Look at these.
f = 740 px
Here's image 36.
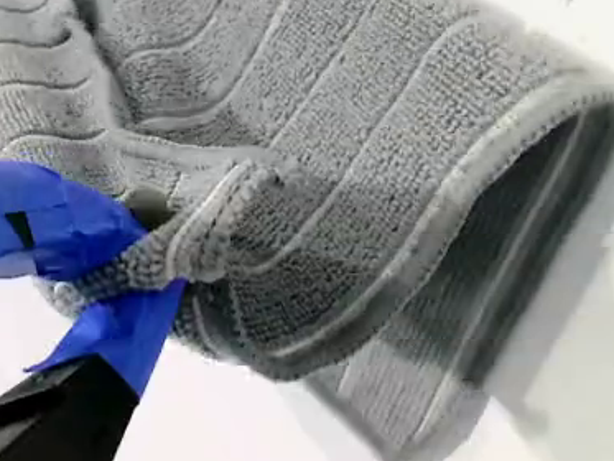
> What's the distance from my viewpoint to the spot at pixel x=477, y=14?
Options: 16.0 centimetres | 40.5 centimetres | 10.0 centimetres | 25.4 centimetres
16.0 centimetres
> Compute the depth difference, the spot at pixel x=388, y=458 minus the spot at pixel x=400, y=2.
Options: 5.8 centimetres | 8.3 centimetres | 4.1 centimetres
4.1 centimetres
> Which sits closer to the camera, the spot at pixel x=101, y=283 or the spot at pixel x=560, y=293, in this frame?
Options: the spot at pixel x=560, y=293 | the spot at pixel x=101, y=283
the spot at pixel x=101, y=283
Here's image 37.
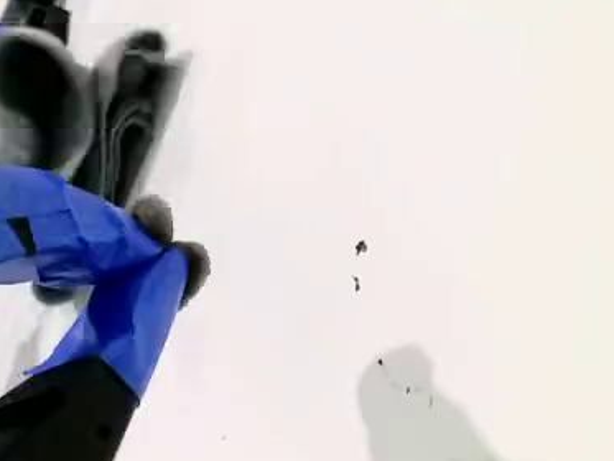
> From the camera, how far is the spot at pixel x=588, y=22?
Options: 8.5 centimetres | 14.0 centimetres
14.0 centimetres
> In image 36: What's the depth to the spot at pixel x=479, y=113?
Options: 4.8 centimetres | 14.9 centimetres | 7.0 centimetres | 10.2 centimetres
14.9 centimetres
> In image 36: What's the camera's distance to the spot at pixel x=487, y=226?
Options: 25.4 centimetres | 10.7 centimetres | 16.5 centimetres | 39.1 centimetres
16.5 centimetres
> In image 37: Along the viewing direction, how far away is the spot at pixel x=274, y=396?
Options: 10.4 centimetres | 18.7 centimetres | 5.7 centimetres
18.7 centimetres
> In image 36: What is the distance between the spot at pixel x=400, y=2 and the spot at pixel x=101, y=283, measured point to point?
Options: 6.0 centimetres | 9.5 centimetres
9.5 centimetres
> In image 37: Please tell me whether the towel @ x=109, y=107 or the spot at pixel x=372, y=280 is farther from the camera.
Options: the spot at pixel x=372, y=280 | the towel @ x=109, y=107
the towel @ x=109, y=107
